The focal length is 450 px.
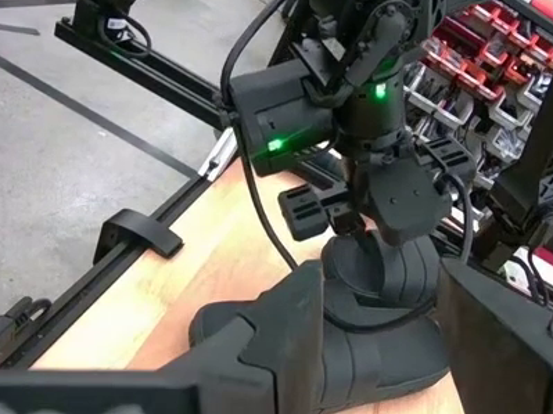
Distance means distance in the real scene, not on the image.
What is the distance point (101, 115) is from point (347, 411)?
1893 millimetres

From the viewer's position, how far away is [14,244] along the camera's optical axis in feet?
4.391

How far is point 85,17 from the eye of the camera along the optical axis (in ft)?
1.882

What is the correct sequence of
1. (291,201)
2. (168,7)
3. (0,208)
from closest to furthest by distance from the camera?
(291,201)
(0,208)
(168,7)

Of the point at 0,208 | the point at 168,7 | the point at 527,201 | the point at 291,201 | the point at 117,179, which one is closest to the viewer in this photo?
the point at 291,201

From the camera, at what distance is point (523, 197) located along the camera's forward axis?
0.508 m

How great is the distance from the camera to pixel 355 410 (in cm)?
35.1

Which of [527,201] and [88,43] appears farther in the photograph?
[88,43]

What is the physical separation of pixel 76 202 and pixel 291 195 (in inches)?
52.02

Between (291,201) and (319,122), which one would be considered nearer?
(319,122)

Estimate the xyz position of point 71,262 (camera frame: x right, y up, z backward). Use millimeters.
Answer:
(-577, -158, -1361)

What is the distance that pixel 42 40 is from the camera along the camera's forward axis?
2257 millimetres

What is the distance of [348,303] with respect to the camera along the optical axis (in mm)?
354

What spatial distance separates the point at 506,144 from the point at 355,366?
1.952m

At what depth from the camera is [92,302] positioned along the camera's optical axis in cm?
33.4

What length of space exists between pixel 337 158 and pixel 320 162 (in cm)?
3.3

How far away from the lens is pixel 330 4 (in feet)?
0.915

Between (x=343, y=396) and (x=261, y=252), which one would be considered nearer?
(x=343, y=396)

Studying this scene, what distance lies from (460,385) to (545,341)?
30 mm

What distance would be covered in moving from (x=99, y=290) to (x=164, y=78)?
13.70 inches

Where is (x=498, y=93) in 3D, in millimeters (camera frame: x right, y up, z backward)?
(1017, 522, -1930)

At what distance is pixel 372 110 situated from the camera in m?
0.319

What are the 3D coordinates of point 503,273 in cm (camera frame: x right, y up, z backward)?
(31.4, -9.2, -58.3)
